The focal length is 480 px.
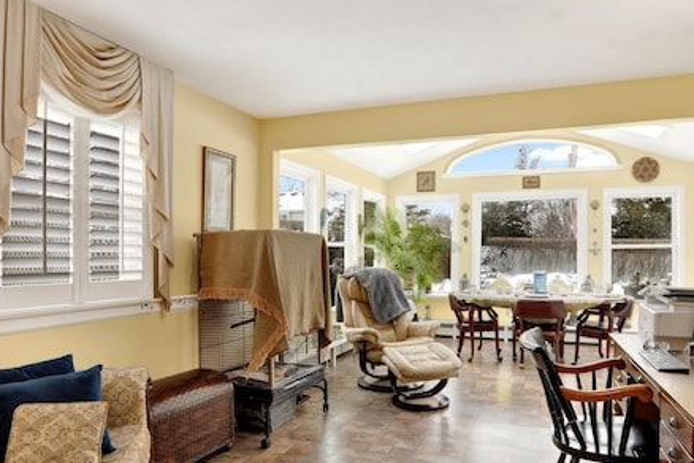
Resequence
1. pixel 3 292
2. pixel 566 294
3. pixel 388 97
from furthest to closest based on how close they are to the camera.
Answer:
pixel 566 294
pixel 388 97
pixel 3 292

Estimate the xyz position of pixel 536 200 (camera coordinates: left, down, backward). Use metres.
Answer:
(-2.93, -0.47, -7.29)

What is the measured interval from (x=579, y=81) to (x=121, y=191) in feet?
11.2

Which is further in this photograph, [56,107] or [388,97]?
[388,97]

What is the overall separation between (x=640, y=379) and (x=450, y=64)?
232cm

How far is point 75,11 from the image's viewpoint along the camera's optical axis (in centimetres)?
278

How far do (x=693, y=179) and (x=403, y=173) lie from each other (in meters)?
4.16

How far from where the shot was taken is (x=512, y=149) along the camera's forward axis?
7383 mm

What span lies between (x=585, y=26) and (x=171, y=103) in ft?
9.19

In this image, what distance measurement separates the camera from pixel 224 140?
169 inches

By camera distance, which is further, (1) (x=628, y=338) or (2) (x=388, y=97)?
(2) (x=388, y=97)

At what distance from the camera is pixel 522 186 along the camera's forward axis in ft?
23.9

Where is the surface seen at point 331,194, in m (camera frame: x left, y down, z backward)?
(0.19, -0.49, -6.53)

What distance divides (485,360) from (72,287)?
4631mm

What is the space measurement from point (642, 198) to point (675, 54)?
13.8 ft

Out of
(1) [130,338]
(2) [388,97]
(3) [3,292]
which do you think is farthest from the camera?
(2) [388,97]

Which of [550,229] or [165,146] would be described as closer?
[165,146]

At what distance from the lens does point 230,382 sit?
3289mm

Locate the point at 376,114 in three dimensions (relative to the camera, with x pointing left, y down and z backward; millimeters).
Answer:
(-276, -1056, -4410)

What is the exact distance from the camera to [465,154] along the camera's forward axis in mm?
7654

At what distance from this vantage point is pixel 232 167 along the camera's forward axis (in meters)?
4.35

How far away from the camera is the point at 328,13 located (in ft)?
8.91

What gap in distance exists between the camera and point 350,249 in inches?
269
